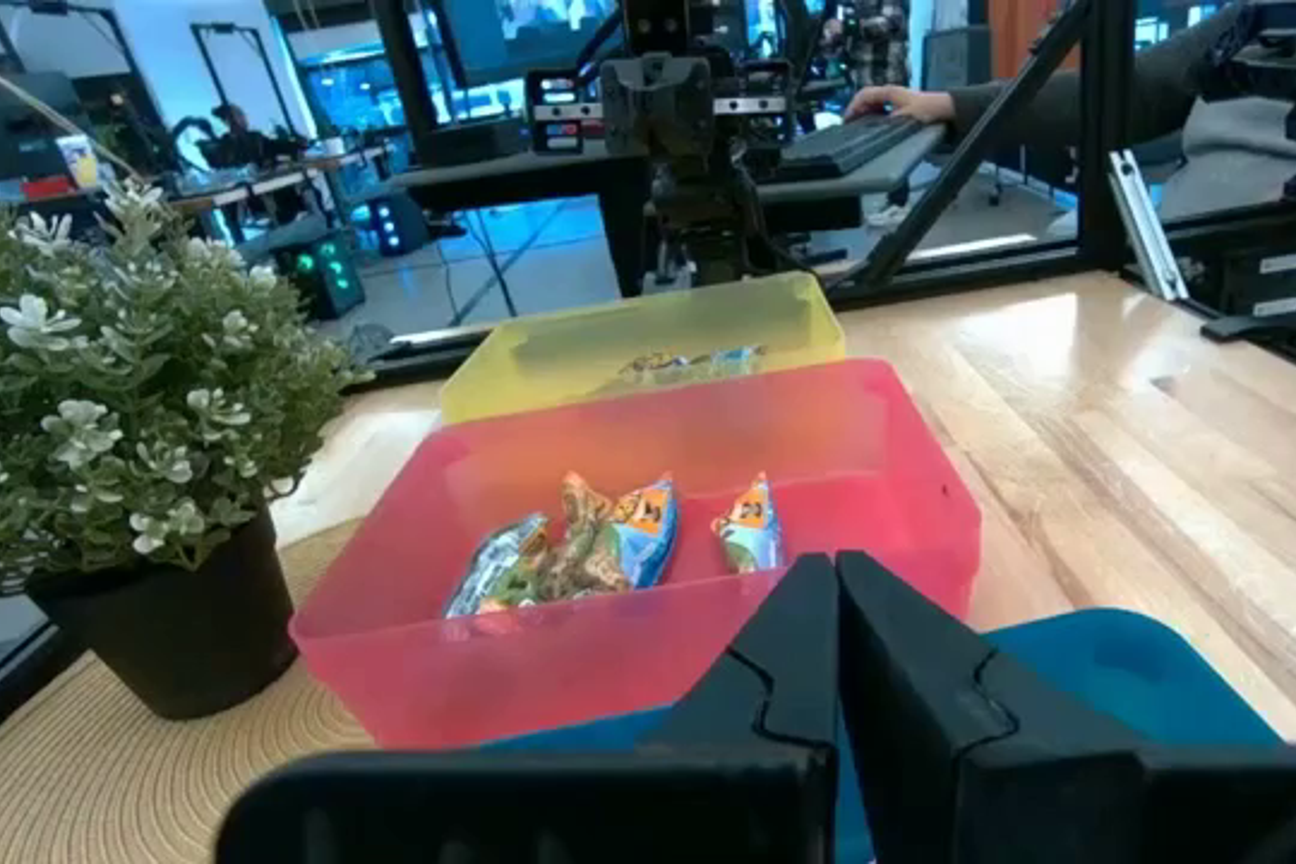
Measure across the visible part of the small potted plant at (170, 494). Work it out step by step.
Actual span ≈ 22.0 cm
Endpoints: (170, 212), (170, 716)
Apparent span = 716 - 212 = 504 px
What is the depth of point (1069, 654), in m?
0.228
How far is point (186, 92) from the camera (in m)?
3.812
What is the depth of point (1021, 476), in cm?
43.5
